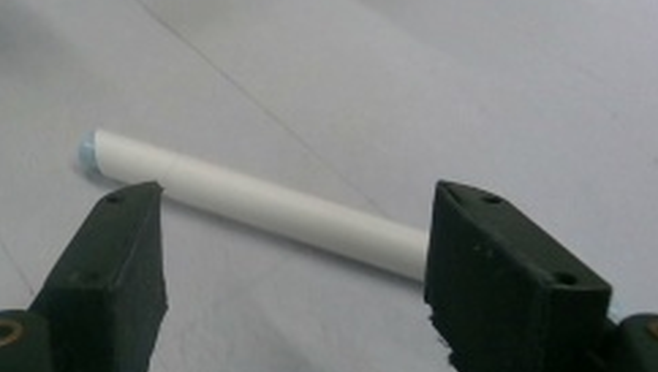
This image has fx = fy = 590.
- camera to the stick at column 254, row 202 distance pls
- 6.3in
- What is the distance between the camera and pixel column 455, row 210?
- 3.7in
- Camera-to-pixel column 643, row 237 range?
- 7.3in
